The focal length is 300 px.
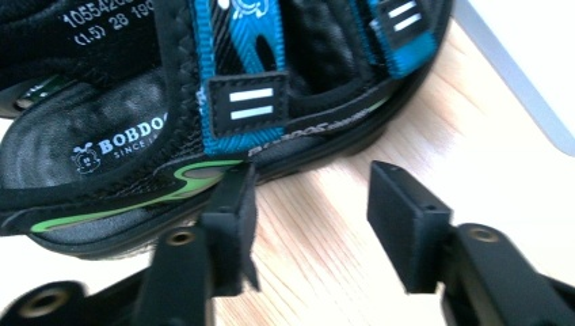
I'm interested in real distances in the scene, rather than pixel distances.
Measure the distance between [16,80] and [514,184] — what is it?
0.727ft

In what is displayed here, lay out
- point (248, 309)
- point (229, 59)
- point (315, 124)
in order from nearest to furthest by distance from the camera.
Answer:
1. point (229, 59)
2. point (315, 124)
3. point (248, 309)

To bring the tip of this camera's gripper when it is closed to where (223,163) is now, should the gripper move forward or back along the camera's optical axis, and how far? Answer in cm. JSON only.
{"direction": "back", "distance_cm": 2.5}

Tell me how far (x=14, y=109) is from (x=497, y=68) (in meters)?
0.217

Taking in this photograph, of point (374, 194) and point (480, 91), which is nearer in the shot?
point (374, 194)

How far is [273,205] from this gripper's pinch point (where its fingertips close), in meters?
0.034

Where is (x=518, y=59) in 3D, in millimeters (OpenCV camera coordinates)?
(105, -47, 132)

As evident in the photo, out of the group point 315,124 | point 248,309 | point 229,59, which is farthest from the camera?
point 248,309

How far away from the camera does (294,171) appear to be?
13.1cm

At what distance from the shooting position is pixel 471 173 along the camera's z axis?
5.55 inches

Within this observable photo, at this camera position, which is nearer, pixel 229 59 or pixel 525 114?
pixel 229 59

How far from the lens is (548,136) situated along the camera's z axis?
5.52 inches

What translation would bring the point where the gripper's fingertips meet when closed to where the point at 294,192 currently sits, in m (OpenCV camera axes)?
(-0.005, 0.007, 0.027)

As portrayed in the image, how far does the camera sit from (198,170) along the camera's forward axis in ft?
0.304

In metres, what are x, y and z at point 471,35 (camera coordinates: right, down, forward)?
(0.088, -0.060, 0.140)

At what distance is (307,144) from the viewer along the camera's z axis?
0.116 meters

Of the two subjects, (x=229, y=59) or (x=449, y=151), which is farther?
(x=449, y=151)

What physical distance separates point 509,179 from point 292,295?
0.387 feet

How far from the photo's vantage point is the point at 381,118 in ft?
0.396

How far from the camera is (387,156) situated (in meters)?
0.140

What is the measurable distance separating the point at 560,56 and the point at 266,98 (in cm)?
14.4

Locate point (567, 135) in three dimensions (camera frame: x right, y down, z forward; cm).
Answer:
(12.8, -1.3, 13.4)

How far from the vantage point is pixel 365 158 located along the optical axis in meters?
0.140

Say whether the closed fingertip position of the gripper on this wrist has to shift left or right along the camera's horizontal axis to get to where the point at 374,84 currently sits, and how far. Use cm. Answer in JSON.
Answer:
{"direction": "right", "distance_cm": 2.2}

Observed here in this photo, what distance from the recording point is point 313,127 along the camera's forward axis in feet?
0.341

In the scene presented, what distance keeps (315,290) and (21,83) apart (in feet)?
0.497

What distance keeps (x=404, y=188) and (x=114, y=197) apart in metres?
0.092
